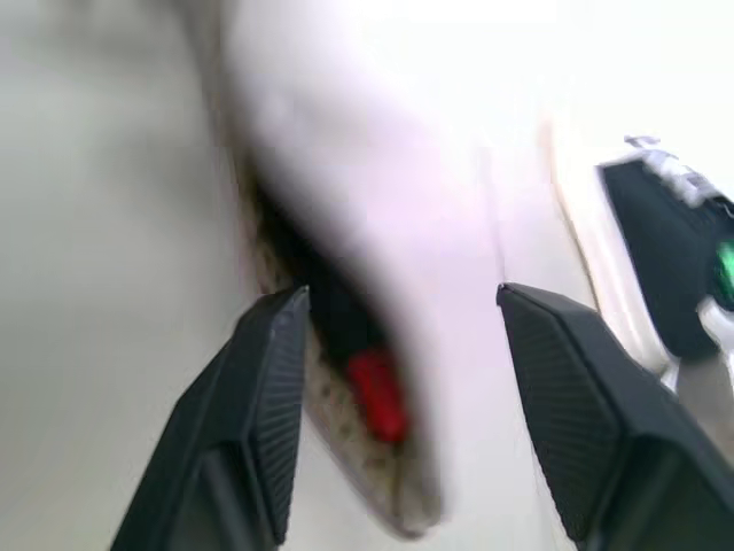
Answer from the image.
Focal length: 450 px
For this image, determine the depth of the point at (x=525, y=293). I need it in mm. About 90 mm.
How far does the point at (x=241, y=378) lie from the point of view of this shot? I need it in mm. About 65 mm.
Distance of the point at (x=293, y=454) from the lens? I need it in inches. About 3.0 in.
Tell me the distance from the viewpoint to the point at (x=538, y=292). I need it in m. About 0.090 m.
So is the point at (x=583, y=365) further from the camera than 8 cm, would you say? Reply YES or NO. NO.
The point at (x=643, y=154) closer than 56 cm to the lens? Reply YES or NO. YES.
